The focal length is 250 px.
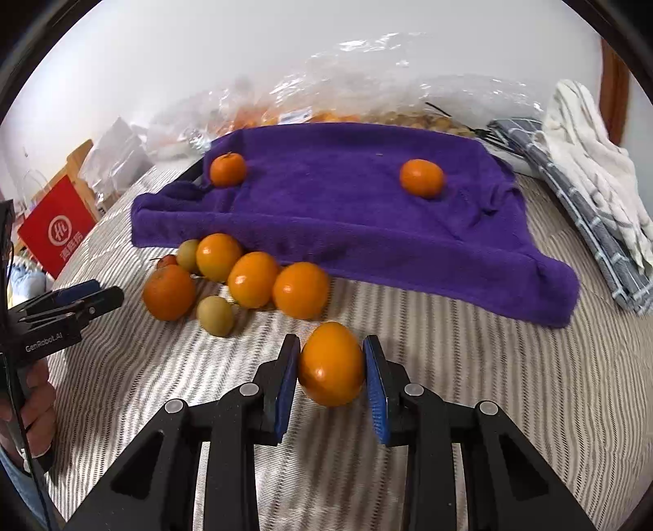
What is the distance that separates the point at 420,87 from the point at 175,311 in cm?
39.9

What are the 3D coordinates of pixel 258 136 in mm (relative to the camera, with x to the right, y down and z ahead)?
(-99, -196, 297)

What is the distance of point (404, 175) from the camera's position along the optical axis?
19.9 centimetres

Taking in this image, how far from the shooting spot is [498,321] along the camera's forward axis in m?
0.133

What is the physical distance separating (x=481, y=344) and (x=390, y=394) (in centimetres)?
8.6

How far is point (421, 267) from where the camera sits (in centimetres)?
14.1

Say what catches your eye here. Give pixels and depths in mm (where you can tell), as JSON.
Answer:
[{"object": "striped bed", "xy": [469, 368], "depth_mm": 118}, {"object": "purple towel", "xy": [367, 221]}]

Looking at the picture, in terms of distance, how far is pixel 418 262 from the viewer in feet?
0.457

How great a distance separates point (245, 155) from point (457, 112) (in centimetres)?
32.1

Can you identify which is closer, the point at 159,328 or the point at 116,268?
the point at 159,328

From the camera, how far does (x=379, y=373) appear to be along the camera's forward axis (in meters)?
0.085

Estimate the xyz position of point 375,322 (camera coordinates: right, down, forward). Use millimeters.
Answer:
(26, 26, 143)

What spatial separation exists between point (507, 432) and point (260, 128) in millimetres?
383

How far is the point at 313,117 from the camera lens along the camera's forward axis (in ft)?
1.065

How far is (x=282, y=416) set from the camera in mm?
70

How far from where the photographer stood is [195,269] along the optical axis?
0.169 metres

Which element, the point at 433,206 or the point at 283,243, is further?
the point at 433,206
